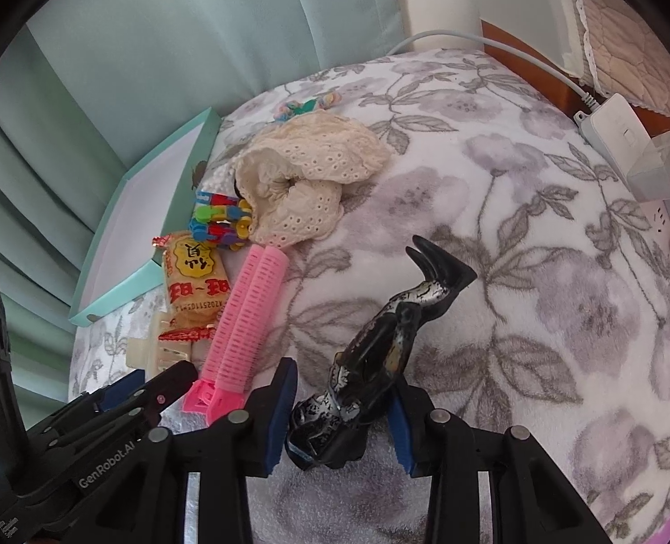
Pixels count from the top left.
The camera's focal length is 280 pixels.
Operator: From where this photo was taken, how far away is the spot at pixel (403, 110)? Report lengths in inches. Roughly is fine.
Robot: The spot at pixel (403, 110) sits about 8 in away.
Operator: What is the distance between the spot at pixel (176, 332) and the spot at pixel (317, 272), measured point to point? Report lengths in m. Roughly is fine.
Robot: Roughly 0.09 m.
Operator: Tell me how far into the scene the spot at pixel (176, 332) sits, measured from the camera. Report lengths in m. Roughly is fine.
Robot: 0.14 m or so.
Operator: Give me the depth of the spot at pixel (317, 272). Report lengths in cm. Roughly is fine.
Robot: Around 16 cm.
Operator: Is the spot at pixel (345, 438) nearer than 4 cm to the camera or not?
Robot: nope
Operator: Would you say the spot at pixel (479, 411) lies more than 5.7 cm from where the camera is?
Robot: yep
